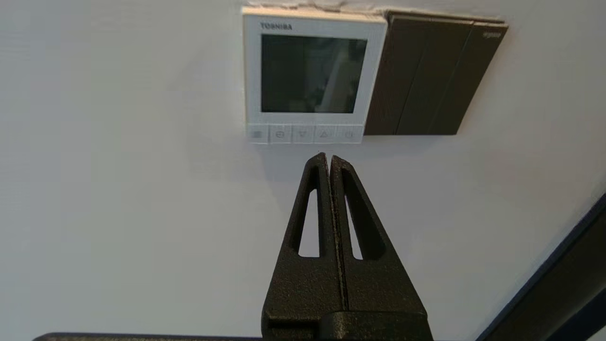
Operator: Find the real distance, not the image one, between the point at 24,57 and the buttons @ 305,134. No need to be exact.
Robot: 171 mm
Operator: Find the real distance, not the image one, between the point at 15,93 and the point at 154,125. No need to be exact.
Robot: 77 mm
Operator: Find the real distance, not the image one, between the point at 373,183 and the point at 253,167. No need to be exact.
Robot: 110 mm
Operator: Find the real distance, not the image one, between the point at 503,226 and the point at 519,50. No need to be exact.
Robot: 215 mm
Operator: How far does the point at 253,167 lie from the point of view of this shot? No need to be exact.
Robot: 252 mm
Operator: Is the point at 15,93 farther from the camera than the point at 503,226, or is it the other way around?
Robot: the point at 503,226
